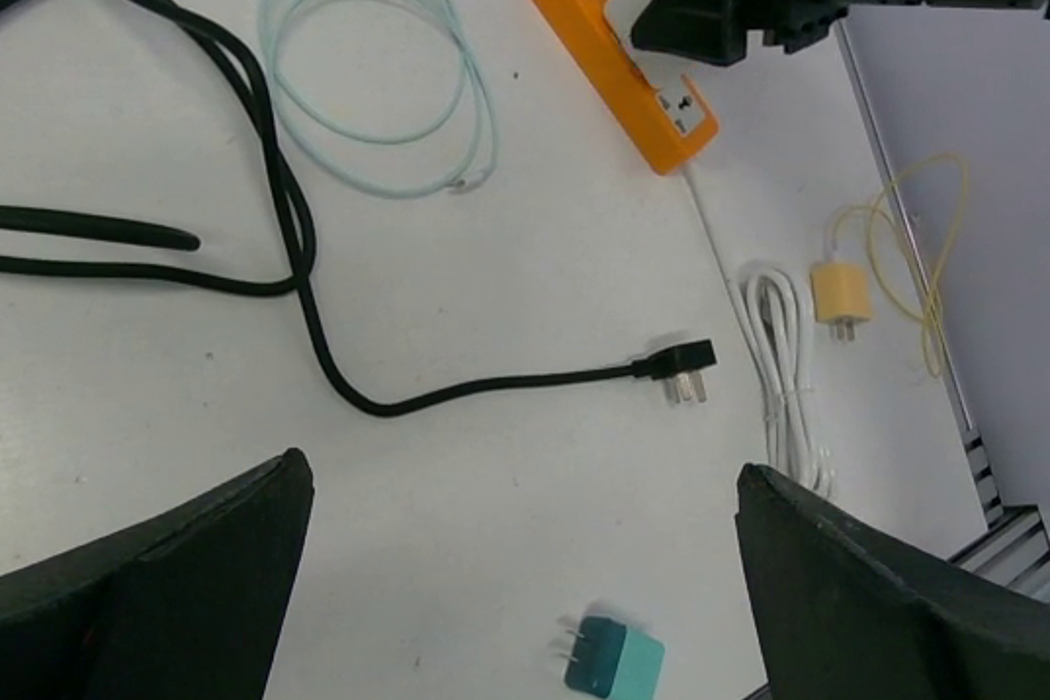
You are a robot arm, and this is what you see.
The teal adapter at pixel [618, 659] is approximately 5 centimeters in width.
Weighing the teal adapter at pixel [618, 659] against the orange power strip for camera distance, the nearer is the teal adapter.
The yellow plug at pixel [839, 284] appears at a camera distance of 59 centimeters.
